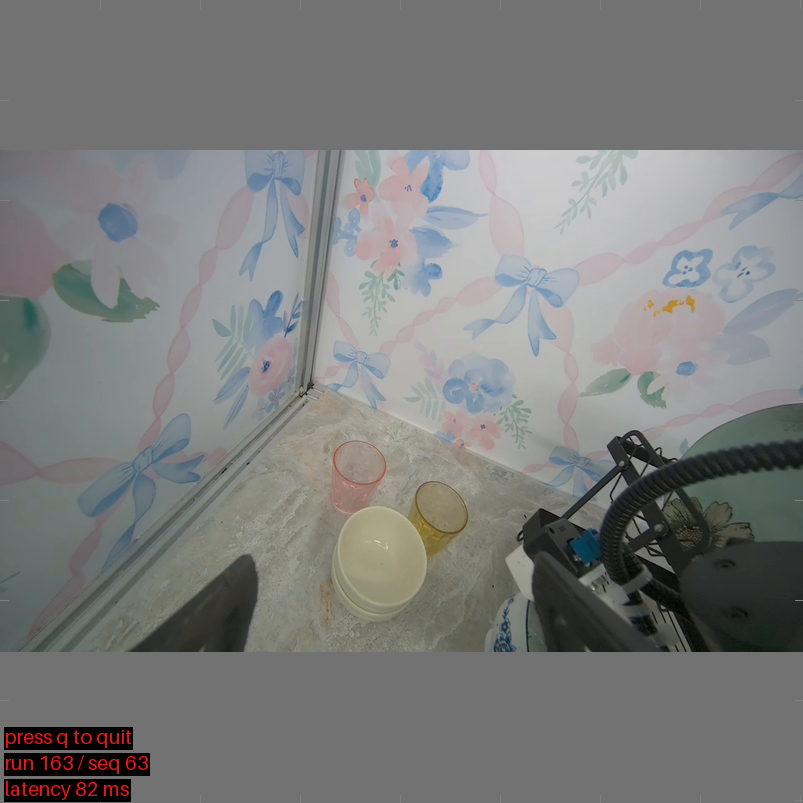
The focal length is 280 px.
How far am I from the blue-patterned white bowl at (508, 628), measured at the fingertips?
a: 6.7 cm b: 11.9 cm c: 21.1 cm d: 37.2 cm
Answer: c
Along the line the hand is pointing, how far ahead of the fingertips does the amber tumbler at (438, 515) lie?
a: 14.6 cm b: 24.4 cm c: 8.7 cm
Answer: b
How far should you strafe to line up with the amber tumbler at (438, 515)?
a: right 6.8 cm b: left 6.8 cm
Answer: a
